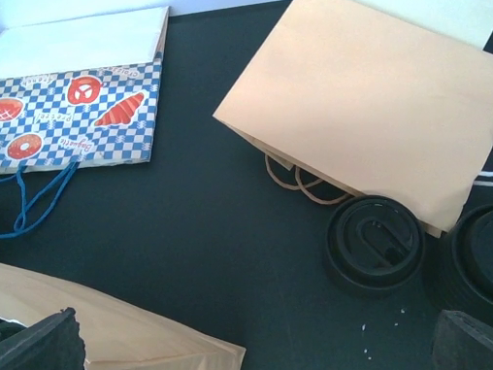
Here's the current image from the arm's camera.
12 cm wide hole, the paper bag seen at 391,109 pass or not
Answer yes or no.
No.
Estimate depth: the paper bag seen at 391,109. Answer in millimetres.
The camera is 397 mm from the paper bag seen at 391,109.
